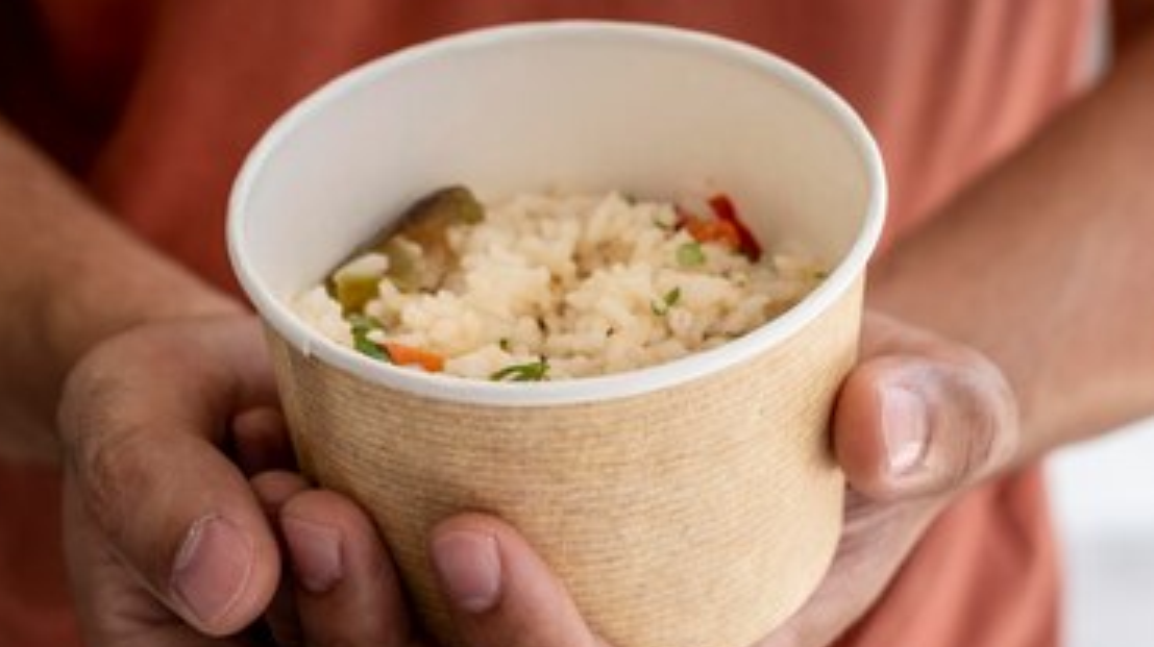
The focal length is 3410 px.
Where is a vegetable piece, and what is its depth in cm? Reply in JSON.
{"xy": [417, 242], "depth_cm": 62.4}
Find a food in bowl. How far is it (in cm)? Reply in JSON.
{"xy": [558, 282], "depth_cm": 61.1}
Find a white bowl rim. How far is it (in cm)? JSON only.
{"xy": [598, 382], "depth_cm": 54.3}
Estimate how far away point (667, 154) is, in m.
0.645
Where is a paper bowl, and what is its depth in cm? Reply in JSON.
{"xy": [580, 454], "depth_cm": 55.5}
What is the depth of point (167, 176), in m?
0.756
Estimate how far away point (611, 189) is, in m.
0.653
